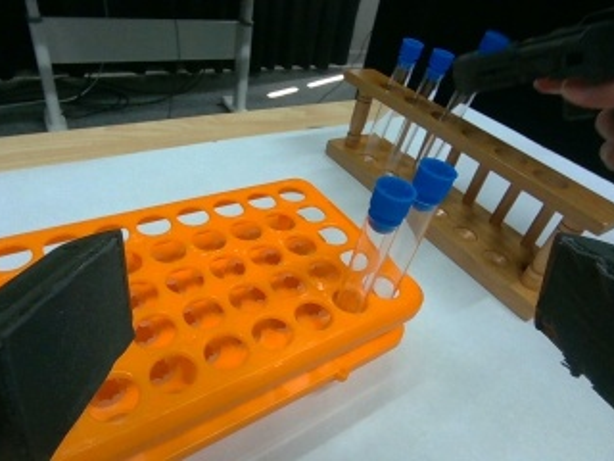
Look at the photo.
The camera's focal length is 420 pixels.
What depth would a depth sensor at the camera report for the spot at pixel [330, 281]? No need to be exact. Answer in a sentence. It's roughly 0.22 meters from the lens.
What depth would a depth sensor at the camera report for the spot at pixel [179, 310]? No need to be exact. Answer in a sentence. It's roughly 0.18 meters from the lens.
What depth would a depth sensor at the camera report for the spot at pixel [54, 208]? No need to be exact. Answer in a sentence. It's roughly 0.29 meters from the lens.
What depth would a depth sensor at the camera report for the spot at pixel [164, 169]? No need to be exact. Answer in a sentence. It's roughly 0.35 meters from the lens.
